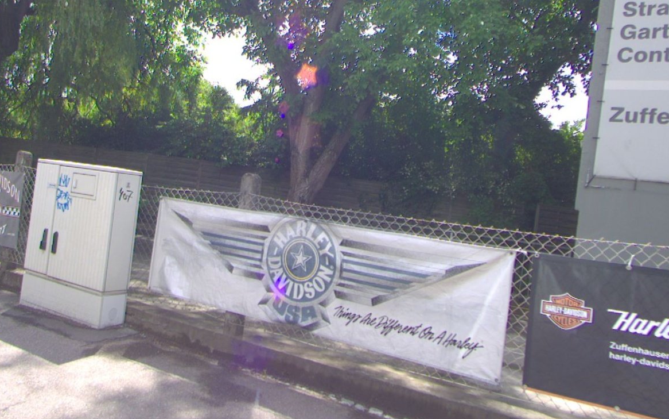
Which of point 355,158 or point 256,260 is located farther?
point 355,158

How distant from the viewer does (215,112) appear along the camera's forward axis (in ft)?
63.4

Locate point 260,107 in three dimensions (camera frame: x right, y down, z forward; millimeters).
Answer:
(-2369, -3122, 17839)

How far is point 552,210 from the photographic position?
14558mm

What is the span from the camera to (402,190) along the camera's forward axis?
1549 centimetres

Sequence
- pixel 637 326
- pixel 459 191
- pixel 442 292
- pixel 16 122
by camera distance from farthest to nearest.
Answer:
pixel 16 122 > pixel 459 191 > pixel 442 292 > pixel 637 326

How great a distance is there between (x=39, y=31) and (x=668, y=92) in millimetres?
17541

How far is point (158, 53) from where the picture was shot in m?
19.6

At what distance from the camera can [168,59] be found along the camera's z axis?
19740 mm

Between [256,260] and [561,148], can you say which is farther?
[561,148]

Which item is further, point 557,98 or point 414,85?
point 557,98

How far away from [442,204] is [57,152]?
38.8ft

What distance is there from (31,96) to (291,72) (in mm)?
9236

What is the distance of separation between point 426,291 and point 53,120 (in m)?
17.1

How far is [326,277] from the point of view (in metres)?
4.18

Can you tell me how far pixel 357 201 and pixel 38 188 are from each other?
1113 cm

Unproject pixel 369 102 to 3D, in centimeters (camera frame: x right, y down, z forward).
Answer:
(86, -265, 1475)

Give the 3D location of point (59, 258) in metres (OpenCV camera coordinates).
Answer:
(-2.50, 0.43, 4.93)

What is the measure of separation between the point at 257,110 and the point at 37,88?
7.45m

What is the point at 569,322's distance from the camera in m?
3.52

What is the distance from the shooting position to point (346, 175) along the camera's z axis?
15.7m

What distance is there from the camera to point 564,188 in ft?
54.0

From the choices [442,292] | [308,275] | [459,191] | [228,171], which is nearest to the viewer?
[442,292]
